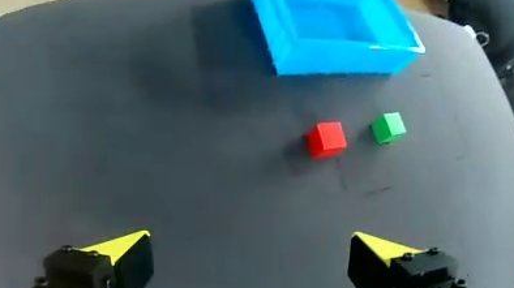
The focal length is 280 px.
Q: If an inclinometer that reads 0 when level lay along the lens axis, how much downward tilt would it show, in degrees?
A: 65
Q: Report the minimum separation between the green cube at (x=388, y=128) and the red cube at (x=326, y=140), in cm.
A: 6.7
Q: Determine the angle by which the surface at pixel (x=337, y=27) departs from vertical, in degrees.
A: 88
